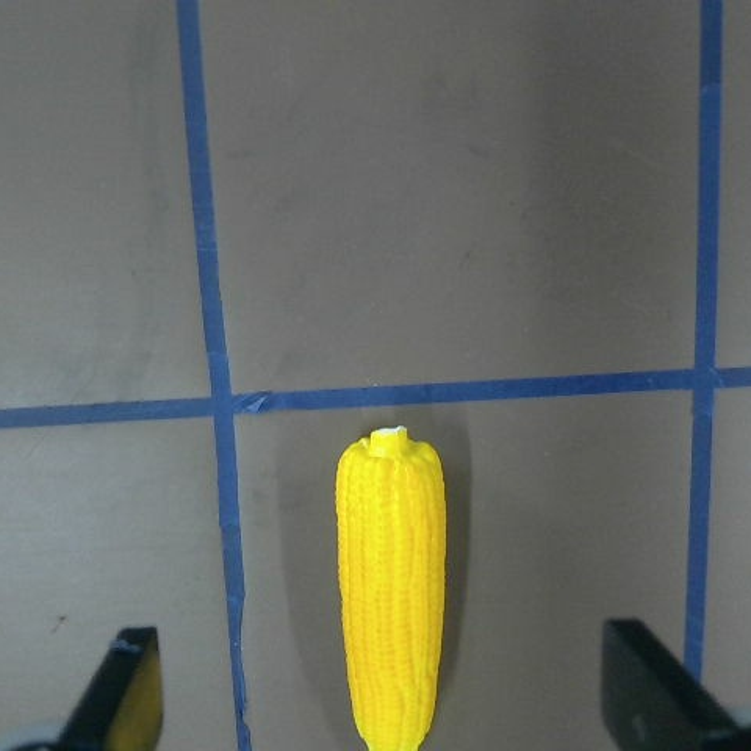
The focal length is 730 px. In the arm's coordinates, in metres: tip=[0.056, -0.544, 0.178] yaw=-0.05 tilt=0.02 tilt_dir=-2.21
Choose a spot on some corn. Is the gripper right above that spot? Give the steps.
Corn: pixel (390, 481)
Going straight down, the gripper lands at: (357, 460)
Error right in the picture ≈ 0.014 m
Error up in the picture ≈ -0.007 m
Picture right, in the arm's axes = (cos(yaw), sin(yaw)) = (cos(-0.05), sin(-0.05)) = (0.999, -0.050)
Picture up, in the arm's axes = (-sin(yaw), cos(yaw)) = (0.050, 0.999)
Move = error right · picture right + error up · picture up = 0.014 · (0.999, -0.050) + (-0.007) · (0.050, 0.999) = (0.014, -0.008) m
Target = tip + move = (0.056, -0.544) + (0.014, -0.008) = (0.070, -0.552) m
Distance to move = √(0.014² + (-0.008)²) = 0.016 m
Lined up (within 0.02 m)? 0.016 < 0.02, so yes
